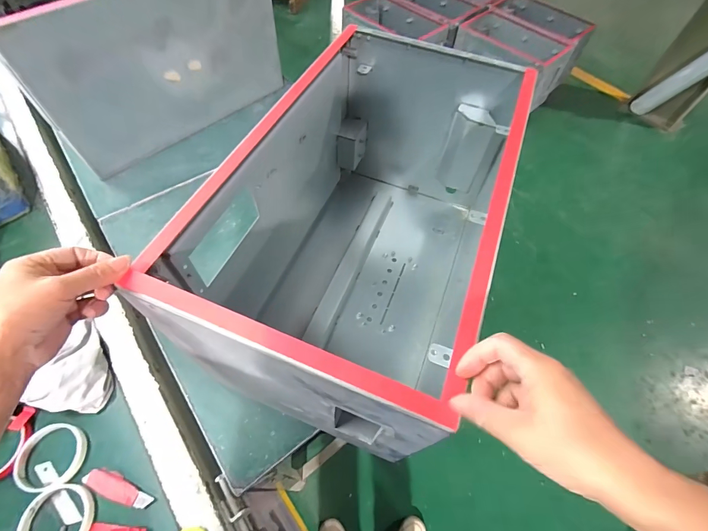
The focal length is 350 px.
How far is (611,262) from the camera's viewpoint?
160.4 cm

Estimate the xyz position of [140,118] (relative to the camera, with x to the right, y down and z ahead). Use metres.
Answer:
(-0.461, -0.317, 0.762)

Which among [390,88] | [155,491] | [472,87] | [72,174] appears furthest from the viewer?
[72,174]

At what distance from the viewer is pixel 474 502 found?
3.448 ft

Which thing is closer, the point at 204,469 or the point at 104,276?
the point at 104,276

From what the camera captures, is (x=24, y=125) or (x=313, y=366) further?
(x=24, y=125)

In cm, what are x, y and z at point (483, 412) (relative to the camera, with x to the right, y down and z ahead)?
(8.8, 9.9, 23.8)

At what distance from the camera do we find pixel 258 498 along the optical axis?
66.1 cm

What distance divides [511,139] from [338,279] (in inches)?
14.50

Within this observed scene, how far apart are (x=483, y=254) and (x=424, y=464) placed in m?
1.02

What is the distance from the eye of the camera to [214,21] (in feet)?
2.51

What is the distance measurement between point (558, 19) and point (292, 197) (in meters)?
2.36

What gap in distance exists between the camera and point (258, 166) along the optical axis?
444mm

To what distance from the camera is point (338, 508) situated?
1.09 metres

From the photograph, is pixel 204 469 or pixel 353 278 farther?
pixel 353 278

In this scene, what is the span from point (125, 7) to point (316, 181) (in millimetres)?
458

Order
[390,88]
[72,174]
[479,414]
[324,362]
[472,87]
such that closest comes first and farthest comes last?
1. [479,414]
2. [324,362]
3. [472,87]
4. [390,88]
5. [72,174]

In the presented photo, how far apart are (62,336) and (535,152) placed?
2.05 metres

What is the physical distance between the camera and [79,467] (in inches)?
19.59

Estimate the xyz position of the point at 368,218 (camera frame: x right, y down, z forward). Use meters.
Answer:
(0.030, -0.097, 0.739)

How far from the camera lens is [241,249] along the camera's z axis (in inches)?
18.88

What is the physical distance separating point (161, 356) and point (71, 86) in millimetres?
521

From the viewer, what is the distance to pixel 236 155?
1.322 feet
